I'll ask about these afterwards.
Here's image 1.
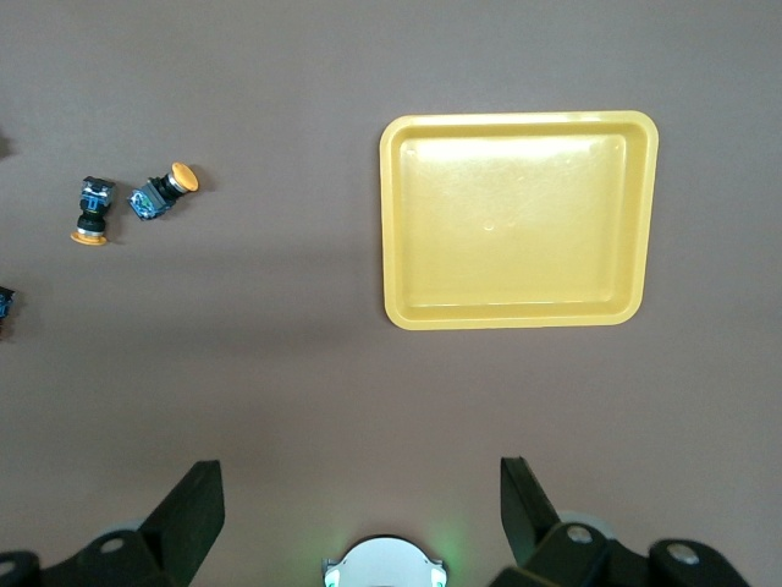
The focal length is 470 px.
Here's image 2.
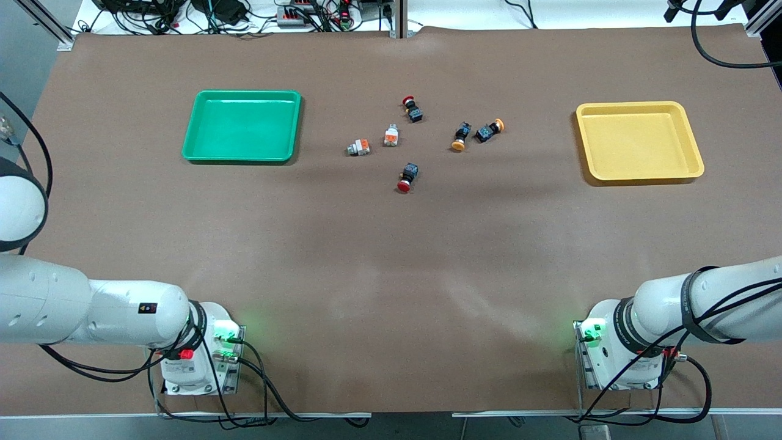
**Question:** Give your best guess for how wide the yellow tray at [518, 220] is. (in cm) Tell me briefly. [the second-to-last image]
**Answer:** 33.3 cm or so.

